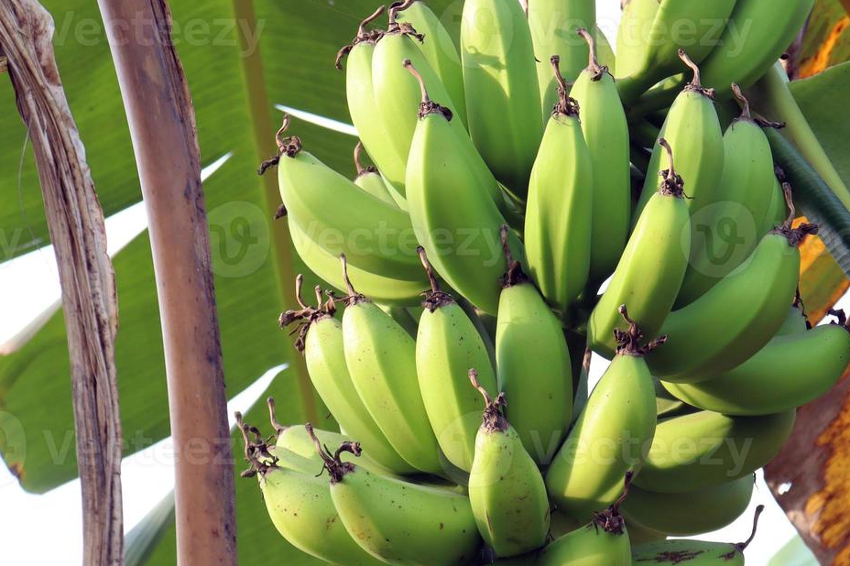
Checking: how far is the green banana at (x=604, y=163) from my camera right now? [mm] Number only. 967
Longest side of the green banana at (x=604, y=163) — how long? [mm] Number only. 140
